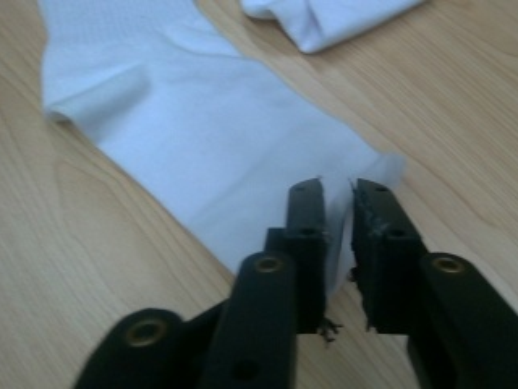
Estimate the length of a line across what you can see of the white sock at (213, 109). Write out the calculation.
Physical size: about 8.0 cm
Endpoints: (152, 192), (251, 60)
Apparent size = sqrt((251 - 152)^2 + (192 - 60)^2) = 165 px
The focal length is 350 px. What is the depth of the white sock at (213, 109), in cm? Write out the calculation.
Depth = focal length * physical size / apparent size = 350 * 8.0 / 165 = 17.0 cm
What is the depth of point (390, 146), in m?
0.169
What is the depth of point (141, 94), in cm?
16.2
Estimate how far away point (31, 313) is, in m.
0.131
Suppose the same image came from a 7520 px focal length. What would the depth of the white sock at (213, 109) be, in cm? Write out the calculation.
Depth = focal length * physical size / apparent size = 7520 * 8.0 / 165 = 364.6 cm
